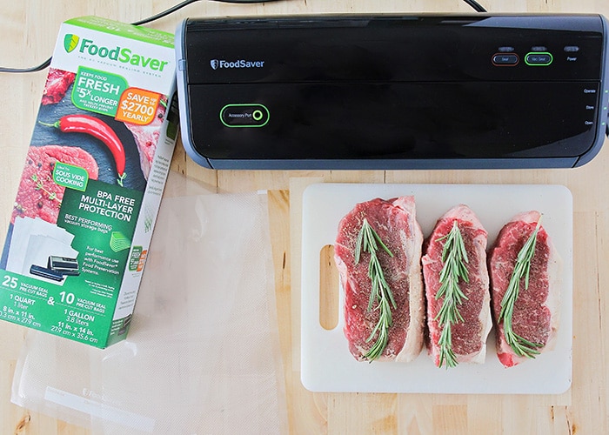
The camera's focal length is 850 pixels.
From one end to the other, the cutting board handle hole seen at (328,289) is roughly 3.6 inches.
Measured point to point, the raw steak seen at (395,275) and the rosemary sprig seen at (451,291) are 2.4 inches apart.
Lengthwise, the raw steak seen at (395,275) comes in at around 6.5 inches.
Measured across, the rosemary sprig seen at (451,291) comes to 1.1 inches.
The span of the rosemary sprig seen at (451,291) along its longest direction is 5.8 inches.
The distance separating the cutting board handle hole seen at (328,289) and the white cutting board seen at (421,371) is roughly 5.2 inches.
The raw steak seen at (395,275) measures 3.2 inches across.
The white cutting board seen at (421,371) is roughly 11.2 inches across.
